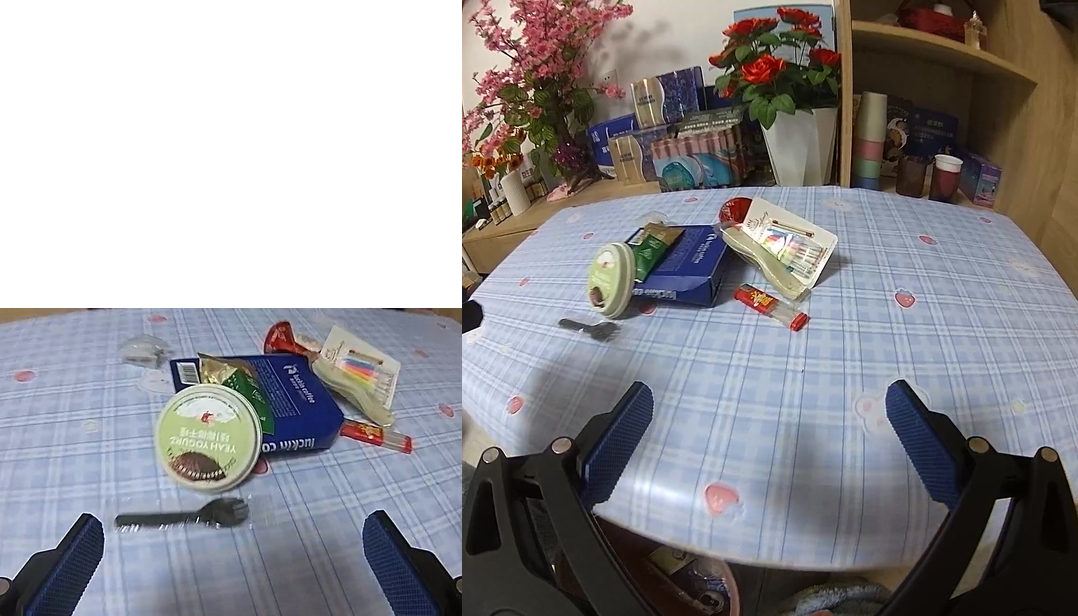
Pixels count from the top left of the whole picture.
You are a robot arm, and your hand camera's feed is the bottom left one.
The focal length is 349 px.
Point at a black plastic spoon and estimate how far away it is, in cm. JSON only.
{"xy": [183, 517], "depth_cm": 26.4}
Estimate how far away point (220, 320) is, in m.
0.535
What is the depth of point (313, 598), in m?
0.221
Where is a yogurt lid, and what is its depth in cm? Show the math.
Location: (208, 436)
Edges: (206, 492), (210, 384)
Span in pixels = √((210 − 206)² + (492 − 384)²) = 108 px
Physical span ≈ 8.5 cm
Distance = focal length × physical span ÷ span in pixels = 349 × 8.5 ÷ 108 = 27.5 cm
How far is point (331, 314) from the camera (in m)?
0.606
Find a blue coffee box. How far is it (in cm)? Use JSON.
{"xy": [279, 403], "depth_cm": 32.2}
